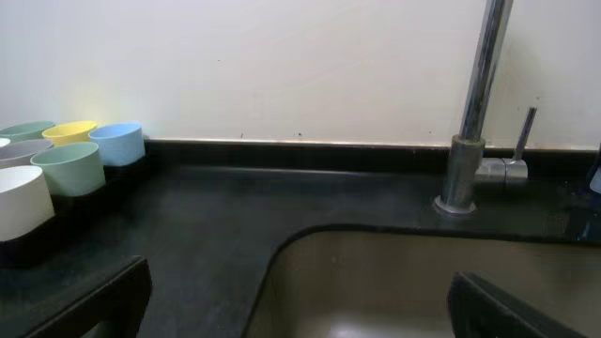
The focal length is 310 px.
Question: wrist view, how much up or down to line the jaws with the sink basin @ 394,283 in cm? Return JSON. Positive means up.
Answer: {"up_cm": -23.2}

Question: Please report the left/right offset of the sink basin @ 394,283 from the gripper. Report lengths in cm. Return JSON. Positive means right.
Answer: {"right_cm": 11.6}

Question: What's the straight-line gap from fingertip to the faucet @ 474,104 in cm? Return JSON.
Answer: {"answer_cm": 33.5}

